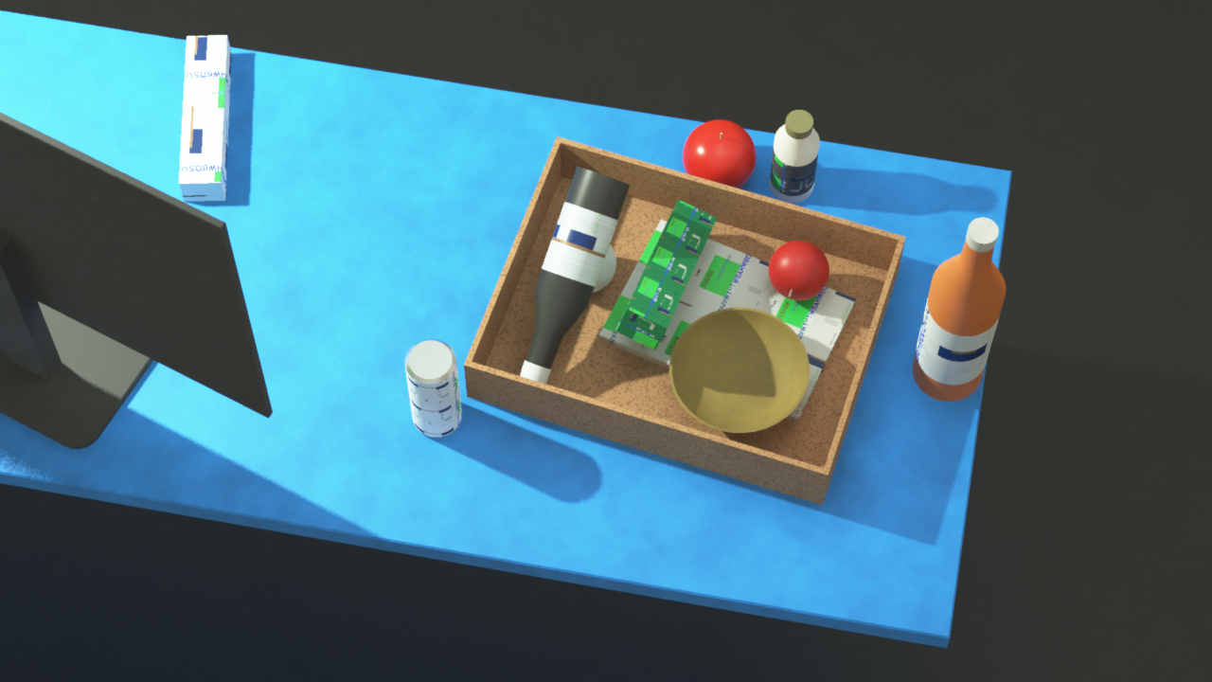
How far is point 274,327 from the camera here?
2857mm

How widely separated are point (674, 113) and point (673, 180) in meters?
0.89

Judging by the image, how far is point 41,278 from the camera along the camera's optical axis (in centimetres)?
264.5

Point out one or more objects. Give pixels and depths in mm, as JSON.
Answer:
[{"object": "bowl", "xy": [739, 369], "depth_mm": 2812}]

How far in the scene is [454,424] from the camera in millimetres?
2781

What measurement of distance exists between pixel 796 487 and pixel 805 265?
9.59 inches

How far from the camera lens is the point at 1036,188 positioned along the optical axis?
145.19 inches

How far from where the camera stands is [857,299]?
2.87 meters

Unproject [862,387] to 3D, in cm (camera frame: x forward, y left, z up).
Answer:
(282.4, -27.7, -5.1)

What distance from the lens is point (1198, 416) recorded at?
3.52m

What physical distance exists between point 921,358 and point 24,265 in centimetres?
93.9

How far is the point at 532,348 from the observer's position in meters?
2.79

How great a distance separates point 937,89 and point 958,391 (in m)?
1.06

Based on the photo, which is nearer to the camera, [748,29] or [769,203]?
[769,203]

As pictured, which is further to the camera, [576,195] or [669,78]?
[669,78]

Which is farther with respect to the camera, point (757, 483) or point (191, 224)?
point (757, 483)

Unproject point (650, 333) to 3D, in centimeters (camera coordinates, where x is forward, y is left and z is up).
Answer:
(275.1, -4.6, 0.7)

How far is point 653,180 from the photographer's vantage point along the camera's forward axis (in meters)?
2.88
